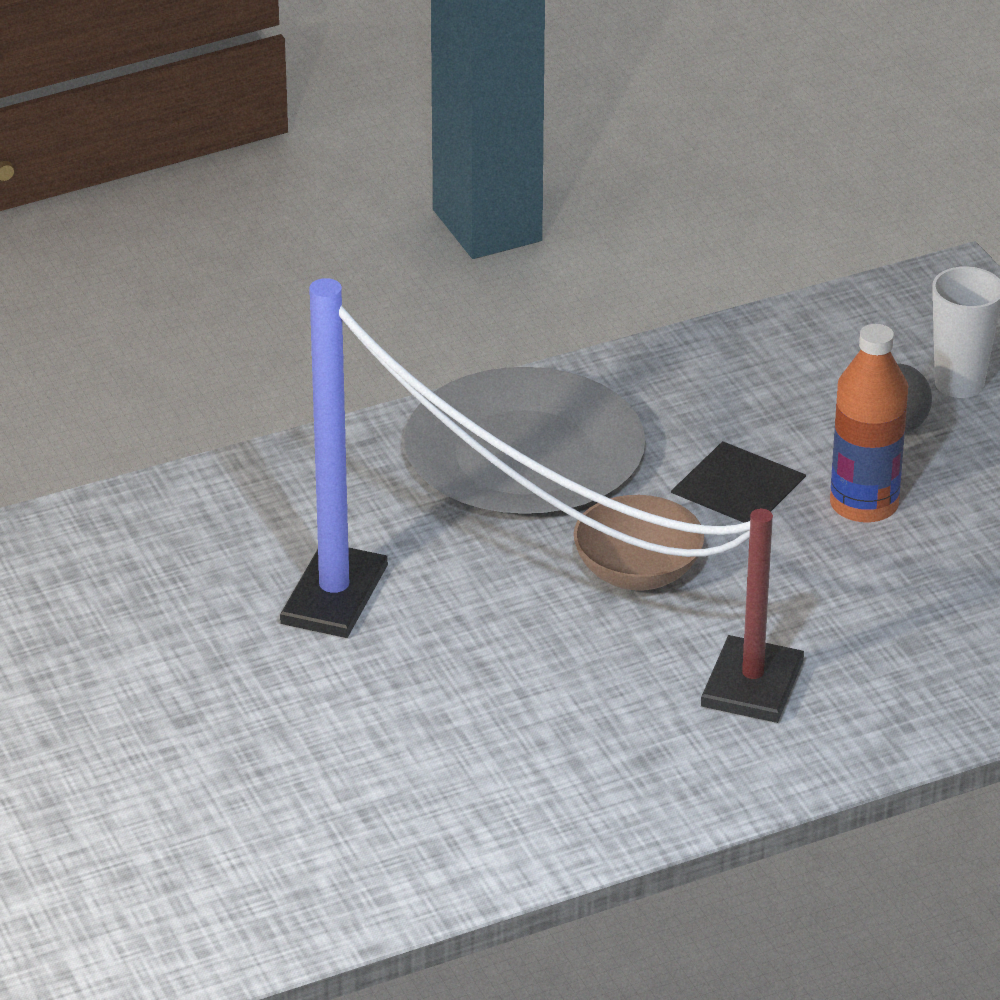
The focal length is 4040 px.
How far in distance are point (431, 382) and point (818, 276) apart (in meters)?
0.570

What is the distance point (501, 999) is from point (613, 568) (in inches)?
34.37

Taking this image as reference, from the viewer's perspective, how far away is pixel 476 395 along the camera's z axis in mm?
3824

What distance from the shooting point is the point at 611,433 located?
3.781 m

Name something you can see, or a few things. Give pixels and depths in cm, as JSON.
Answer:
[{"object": "plate", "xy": [536, 426], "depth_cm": 380.1}, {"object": "tile", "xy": [737, 482], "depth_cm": 373.7}]

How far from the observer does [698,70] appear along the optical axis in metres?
5.826

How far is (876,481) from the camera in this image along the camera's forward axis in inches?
144.34

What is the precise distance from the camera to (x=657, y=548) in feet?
11.334

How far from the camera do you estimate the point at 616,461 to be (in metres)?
3.745

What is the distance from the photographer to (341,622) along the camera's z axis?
355.8 cm

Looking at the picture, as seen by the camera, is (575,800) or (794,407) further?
(794,407)

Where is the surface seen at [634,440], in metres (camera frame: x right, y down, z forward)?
(0.125, -0.055, 3.762)

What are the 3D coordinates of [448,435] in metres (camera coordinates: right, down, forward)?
(-0.048, -0.060, 3.784)

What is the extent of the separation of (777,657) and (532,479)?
13.38 inches

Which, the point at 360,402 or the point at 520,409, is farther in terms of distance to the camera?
the point at 360,402

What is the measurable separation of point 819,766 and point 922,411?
0.469 metres

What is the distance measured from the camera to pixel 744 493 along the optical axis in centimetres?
372.4

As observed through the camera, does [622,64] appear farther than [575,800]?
Yes
